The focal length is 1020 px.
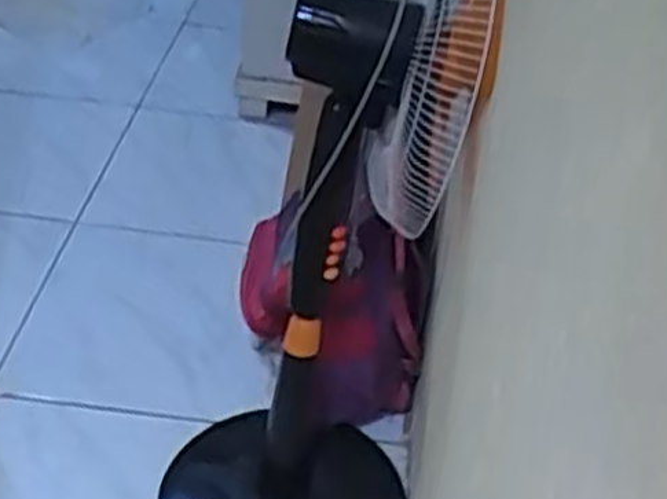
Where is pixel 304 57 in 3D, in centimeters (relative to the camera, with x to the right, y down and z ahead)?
(-3.3, -22.1, 116.1)

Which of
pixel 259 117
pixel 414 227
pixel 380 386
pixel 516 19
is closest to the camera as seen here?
pixel 516 19

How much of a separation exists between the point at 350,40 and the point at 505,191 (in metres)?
0.259

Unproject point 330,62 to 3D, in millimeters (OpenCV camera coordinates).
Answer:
(-3, -211, 1140)

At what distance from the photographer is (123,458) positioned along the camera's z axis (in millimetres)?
1713

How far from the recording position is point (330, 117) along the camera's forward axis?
1.277m

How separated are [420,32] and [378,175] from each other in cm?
18.7

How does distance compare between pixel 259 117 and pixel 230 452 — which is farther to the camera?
pixel 259 117

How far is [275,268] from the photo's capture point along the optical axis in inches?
67.11

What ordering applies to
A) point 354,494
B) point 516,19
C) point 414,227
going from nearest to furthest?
point 516,19
point 414,227
point 354,494

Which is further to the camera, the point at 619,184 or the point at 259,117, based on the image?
the point at 259,117

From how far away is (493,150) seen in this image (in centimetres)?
116.2

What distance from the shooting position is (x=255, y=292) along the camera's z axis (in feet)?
5.595

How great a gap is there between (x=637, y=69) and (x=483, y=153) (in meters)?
0.390

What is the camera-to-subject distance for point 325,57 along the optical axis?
1.147 m

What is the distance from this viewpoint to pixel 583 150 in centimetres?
101.7

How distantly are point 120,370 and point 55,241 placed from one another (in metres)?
0.380

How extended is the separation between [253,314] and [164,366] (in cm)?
33.7

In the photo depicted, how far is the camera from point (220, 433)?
1.668 metres

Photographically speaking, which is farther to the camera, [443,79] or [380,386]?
[380,386]

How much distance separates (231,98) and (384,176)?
1.427 meters

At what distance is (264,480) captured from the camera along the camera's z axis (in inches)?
63.58

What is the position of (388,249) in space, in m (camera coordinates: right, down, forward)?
(0.086, 0.000, 1.572)
